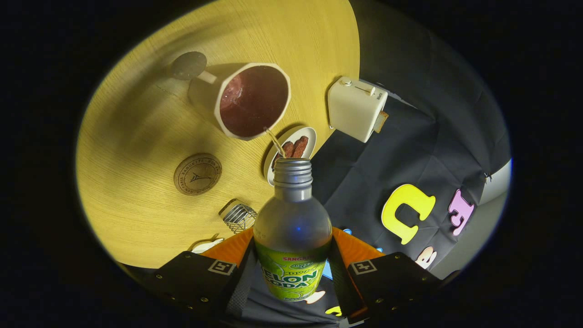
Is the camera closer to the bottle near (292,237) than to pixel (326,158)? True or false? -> true
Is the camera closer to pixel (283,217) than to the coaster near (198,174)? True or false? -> true
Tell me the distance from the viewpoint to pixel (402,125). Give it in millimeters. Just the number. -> 607
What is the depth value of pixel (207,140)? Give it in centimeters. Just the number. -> 19.7
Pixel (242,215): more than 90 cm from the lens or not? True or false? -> false
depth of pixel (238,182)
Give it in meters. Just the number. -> 0.329
